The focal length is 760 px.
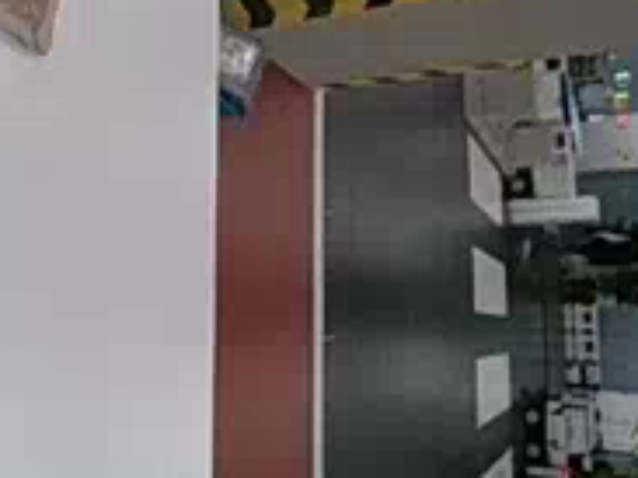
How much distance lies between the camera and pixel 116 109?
17.00 inches

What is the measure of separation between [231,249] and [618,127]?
1008.6 centimetres

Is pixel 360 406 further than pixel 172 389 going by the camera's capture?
Yes

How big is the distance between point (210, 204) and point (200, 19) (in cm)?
13.3

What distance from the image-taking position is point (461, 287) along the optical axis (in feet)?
20.111

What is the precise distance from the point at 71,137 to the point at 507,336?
814.5 cm

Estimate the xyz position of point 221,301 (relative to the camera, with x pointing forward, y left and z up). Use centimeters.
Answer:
(230.1, 30.4, -19.1)

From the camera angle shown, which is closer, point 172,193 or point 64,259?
point 64,259

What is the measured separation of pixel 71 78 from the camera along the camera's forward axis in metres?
0.394

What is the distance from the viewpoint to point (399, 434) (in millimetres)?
4217

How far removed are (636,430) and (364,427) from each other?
9.624 metres

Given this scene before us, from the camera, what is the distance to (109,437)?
0.414 m

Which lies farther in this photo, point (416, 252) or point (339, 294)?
point (416, 252)

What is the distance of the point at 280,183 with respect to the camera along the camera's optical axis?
2797mm

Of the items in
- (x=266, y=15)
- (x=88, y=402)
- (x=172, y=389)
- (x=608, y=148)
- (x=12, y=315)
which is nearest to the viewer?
(x=12, y=315)

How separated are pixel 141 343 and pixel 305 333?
8.386 ft

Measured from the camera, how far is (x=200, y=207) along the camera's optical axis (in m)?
0.516

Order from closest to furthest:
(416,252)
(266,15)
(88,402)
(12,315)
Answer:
1. (12,315)
2. (88,402)
3. (266,15)
4. (416,252)

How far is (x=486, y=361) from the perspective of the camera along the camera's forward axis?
6967 millimetres

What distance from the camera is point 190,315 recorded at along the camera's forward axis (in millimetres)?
498

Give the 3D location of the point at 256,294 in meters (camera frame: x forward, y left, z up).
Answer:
(2.547, 0.219, -0.186)

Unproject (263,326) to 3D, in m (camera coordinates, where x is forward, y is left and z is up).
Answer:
(2.599, 0.199, -0.296)

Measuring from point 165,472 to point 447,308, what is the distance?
5248mm
